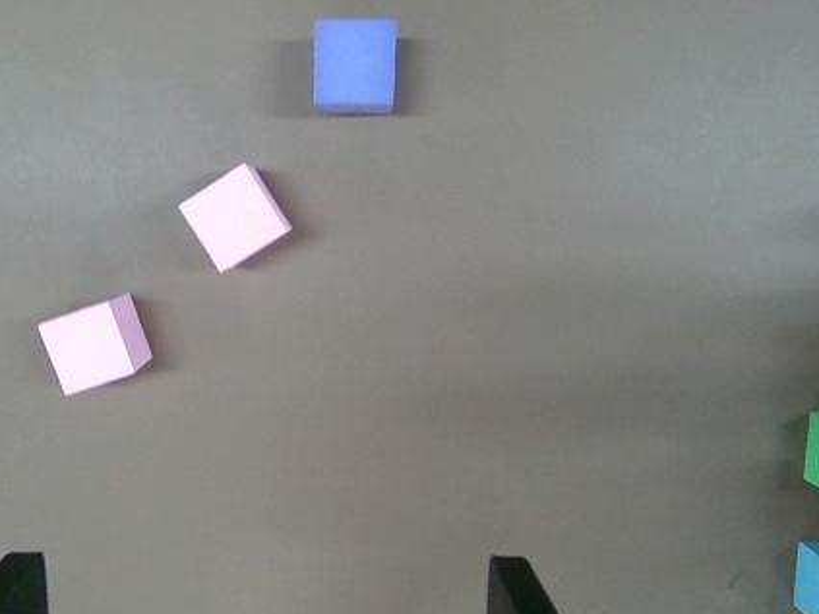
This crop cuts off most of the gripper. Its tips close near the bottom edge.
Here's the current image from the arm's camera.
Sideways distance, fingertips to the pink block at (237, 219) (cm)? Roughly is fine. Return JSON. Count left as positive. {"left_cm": 5}
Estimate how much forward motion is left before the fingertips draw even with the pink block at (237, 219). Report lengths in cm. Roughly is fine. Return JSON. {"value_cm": 41}
